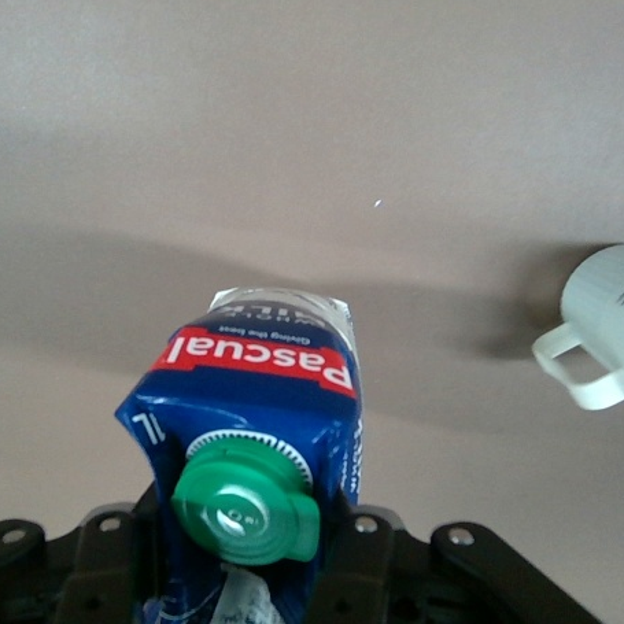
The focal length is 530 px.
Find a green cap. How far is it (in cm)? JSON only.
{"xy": [243, 504], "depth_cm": 11.7}
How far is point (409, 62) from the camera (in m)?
0.323
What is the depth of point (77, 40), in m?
0.332
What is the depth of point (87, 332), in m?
0.388
